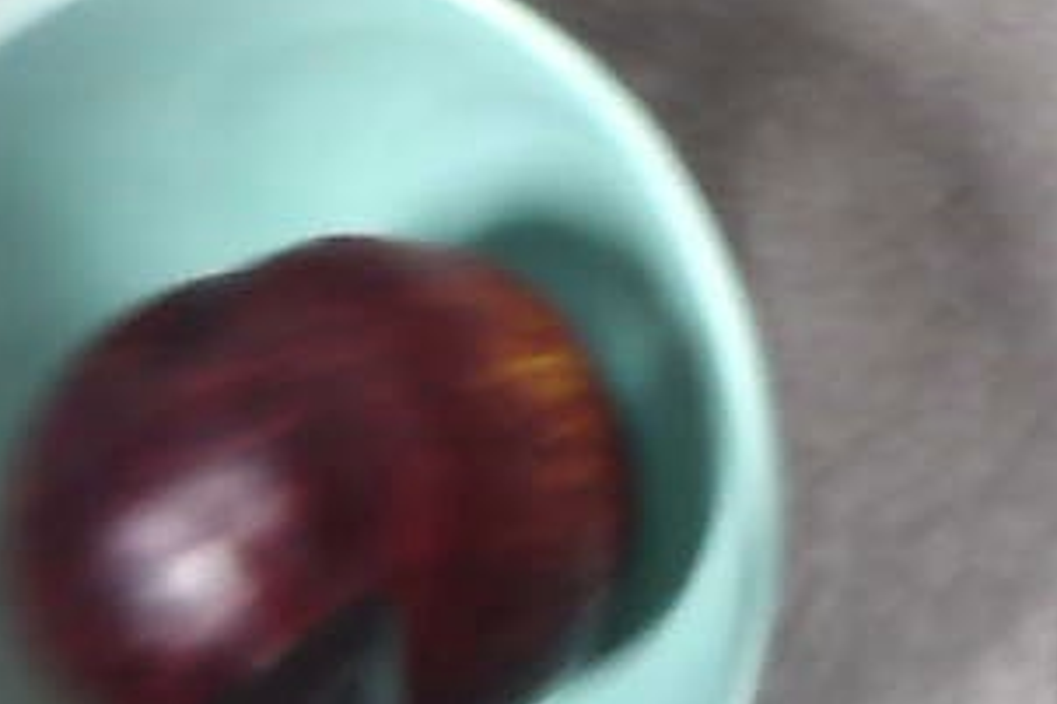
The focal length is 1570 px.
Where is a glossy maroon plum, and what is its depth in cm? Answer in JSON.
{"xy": [344, 418], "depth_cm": 15.3}
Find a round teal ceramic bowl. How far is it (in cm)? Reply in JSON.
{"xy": [166, 110], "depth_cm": 19.1}
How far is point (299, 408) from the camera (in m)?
0.152
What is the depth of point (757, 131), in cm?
20.2
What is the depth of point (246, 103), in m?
0.193
